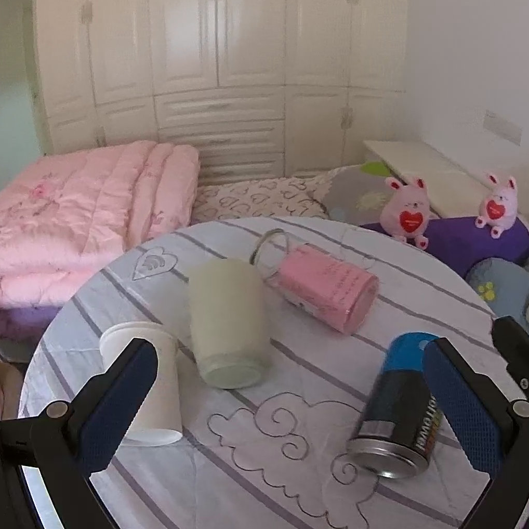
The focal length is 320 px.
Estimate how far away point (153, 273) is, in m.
0.391
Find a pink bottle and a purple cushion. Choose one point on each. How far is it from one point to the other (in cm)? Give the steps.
Pink bottle: pixel (321, 289), depth ≈ 30.6 cm
Purple cushion: pixel (477, 239), depth ≈ 73.2 cm
Difference across the image ≈ 46.6 cm
Depth difference = 73.2 - 30.6 = 42.6 cm
Straight-line distance = √(difference across the image² + depth difference²) = √(46.6² + 42.6²) = 63.1 cm
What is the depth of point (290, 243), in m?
0.452
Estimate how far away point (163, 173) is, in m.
1.207
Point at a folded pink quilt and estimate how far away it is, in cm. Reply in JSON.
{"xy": [61, 229], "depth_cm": 76.0}
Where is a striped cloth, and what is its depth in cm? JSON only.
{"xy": [243, 494], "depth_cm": 18.7}
